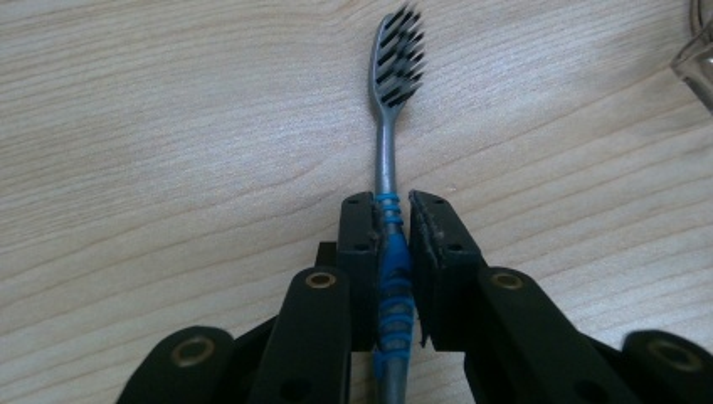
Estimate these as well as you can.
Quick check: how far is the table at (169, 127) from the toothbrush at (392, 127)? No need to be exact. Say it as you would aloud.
seventy-two millimetres
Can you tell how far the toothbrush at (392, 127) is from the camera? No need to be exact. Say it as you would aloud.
one hundred eleven millimetres
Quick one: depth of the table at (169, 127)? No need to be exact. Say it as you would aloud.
one hundred eighteen millimetres
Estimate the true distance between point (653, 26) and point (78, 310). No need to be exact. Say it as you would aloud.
two hundred six millimetres
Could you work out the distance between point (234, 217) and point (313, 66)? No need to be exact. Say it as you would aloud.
fifty-five millimetres
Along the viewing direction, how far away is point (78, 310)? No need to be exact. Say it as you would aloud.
one hundred eleven millimetres
